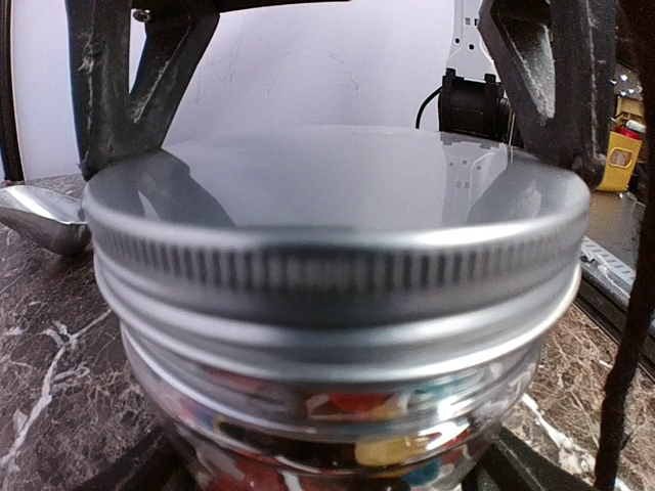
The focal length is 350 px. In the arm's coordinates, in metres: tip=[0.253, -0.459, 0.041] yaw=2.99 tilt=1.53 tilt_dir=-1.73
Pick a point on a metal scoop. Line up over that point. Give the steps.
Metal scoop: pixel (36, 217)
Going straight down, the gripper lands at: (321, 482)
Gap right in the picture ≈ -0.211 m
Gap up in the picture ≈ 0.130 m
Picture right, in the arm's axes = (cos(yaw), sin(yaw)) = (cos(2.99), sin(2.99)) = (-0.989, 0.151)
Picture up, in the arm's axes = (-sin(yaw), cos(yaw)) = (-0.151, -0.989)
Move = gap right × picture right + gap up × picture up = -0.211 × (-0.989, 0.151) + 0.130 × (-0.151, -0.989) = (0.189, -0.160) m
Goal = tip + move = (0.253, -0.459) + (0.189, -0.160) = (0.442, -0.619) m
Distance to move = √(0.189² + (-0.160)²) = 0.248 m
Lined up before moving (within 0.02 m)? 0.248 ≥ 0.02, so no
